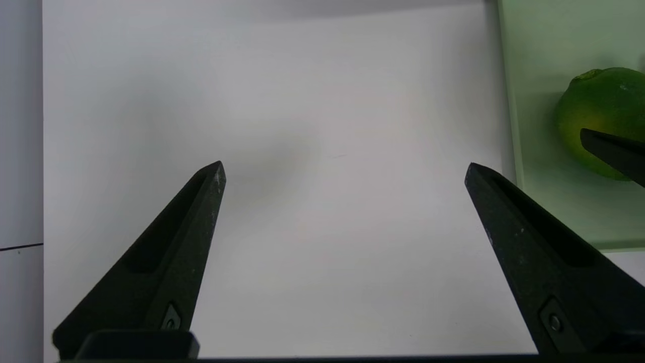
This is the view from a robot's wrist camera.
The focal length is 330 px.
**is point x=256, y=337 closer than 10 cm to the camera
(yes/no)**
no

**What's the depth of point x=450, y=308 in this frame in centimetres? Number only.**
27.2

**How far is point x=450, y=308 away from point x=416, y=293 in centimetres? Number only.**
3.0

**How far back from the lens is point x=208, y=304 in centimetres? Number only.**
28.5

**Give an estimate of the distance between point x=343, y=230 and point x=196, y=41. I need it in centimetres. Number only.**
22.5

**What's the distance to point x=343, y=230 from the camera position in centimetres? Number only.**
28.3

